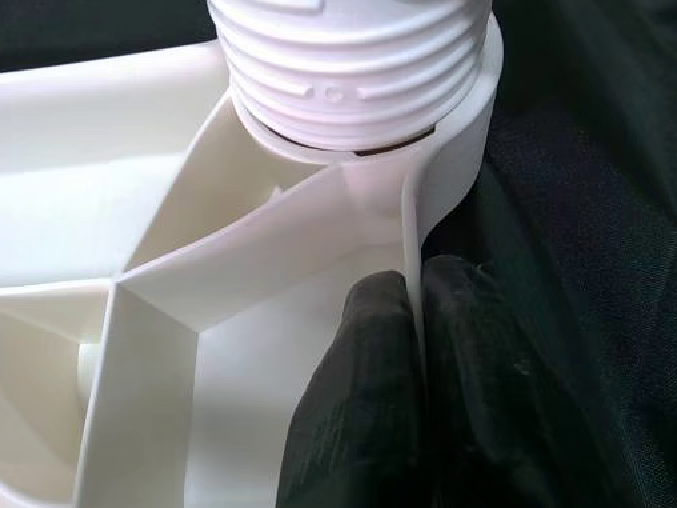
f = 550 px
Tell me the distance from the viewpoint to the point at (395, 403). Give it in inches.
~2.4 inches.
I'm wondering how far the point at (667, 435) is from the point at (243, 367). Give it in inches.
~3.8 inches.
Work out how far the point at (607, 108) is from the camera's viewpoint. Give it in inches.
~5.5 inches.
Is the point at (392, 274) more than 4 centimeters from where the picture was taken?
Yes.
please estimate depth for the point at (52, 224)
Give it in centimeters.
~17.2 centimeters.
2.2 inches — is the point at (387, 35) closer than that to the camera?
No.
